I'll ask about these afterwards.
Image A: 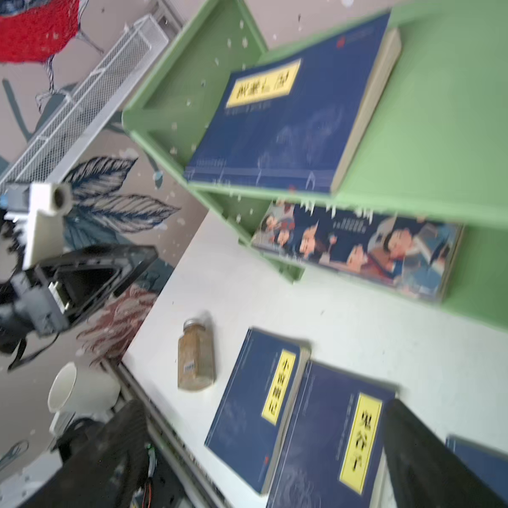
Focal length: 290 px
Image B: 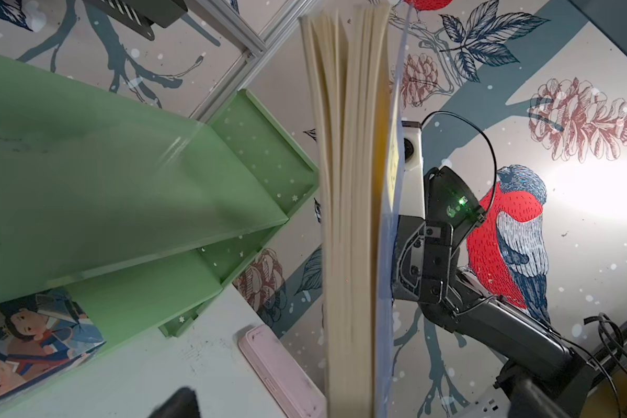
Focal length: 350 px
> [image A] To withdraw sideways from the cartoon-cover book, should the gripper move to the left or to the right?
left
